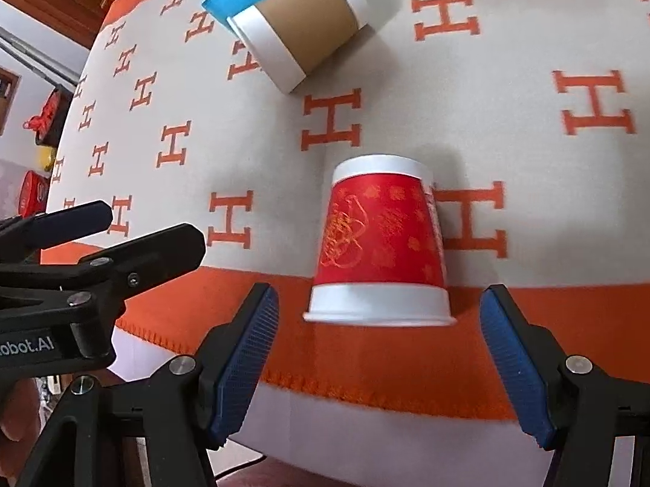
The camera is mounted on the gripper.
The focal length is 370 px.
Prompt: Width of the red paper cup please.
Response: About 5.6 centimetres across.

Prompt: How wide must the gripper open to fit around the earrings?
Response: I can't find the earrings in this picture.

